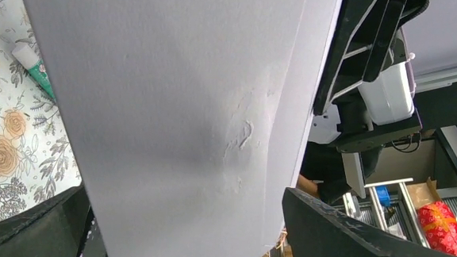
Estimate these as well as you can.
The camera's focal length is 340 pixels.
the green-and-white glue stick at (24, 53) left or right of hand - left
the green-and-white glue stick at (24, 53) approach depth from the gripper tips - 24.0 cm
